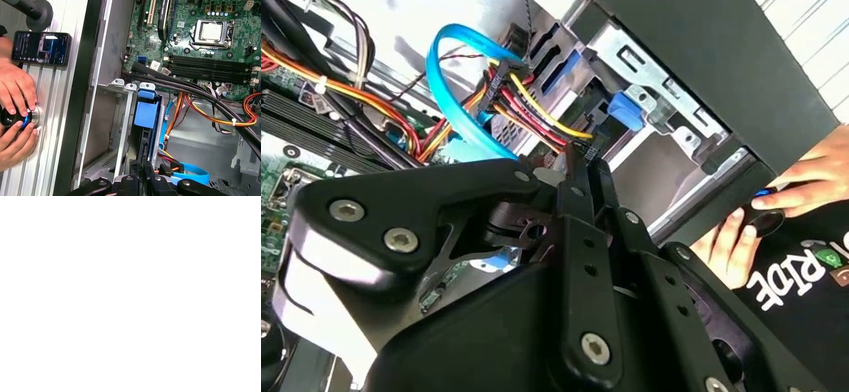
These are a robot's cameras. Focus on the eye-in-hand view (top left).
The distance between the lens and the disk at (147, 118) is 176 millimeters.
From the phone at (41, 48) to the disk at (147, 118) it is 348 millimeters.
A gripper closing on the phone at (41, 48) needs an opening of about 77 millimeters.
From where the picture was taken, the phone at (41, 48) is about 388 millimeters away.
